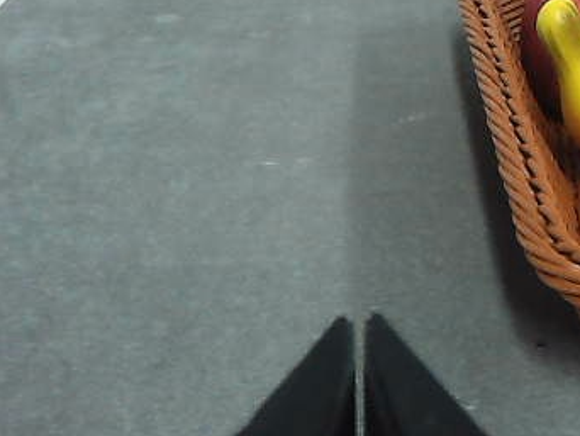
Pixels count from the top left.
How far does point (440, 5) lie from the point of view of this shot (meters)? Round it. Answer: It's about 0.51 m away.
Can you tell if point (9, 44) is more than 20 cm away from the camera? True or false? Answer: true
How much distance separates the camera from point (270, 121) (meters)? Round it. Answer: Depth: 0.41 m.
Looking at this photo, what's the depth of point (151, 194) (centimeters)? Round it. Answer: Approximately 36 cm.
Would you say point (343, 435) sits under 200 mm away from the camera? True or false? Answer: true
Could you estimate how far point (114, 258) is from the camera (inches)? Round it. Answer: It's about 13 in away.
